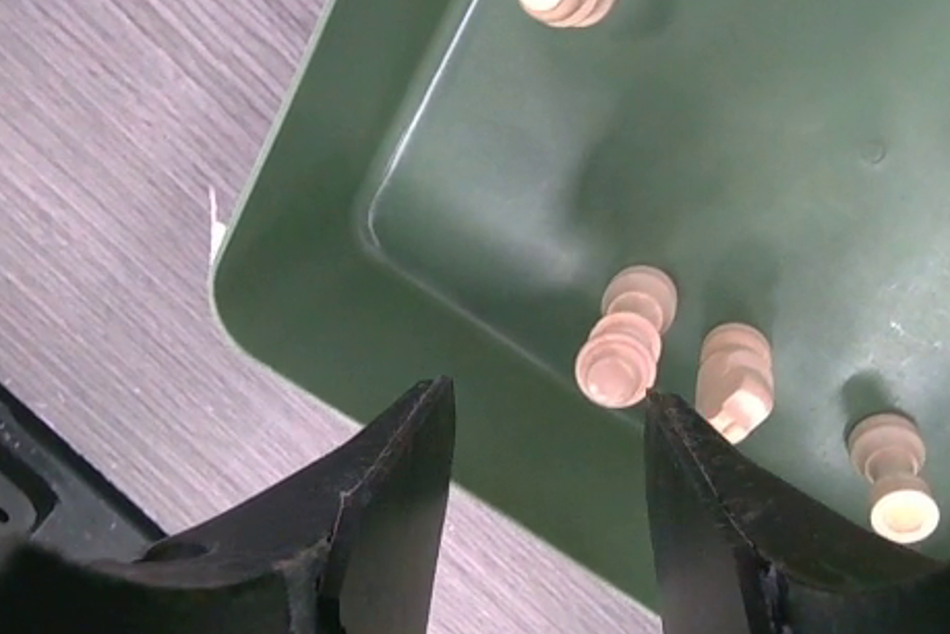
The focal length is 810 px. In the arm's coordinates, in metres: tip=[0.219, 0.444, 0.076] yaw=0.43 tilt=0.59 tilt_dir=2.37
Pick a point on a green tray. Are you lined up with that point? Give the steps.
Green tray: at (895, 90)
Going straight down, the gripper lands at: (601, 311)
Offset right in the image ~ 0.061 m
Offset up in the image ~ 0.054 m
Image right, in the arm's axes = (cos(yaw), sin(yaw)) = (cos(0.43), sin(0.43)) = (0.909, 0.417)
Image up, in the arm's axes = (-sin(yaw), cos(yaw)) = (-0.417, 0.909)
Move = offset right * image right + offset up * image up = 0.061 * (0.909, 0.417) + 0.054 * (-0.417, 0.909) = (0.033, 0.075) m
Target = tip + move = (0.219, 0.444) + (0.033, 0.075) = (0.252, 0.519) m
Distance to move = sqrt(0.033**2 + 0.075**2) = 0.082 m
Lined up (within 0.02 m)? 0.082 >= 0.02, so no
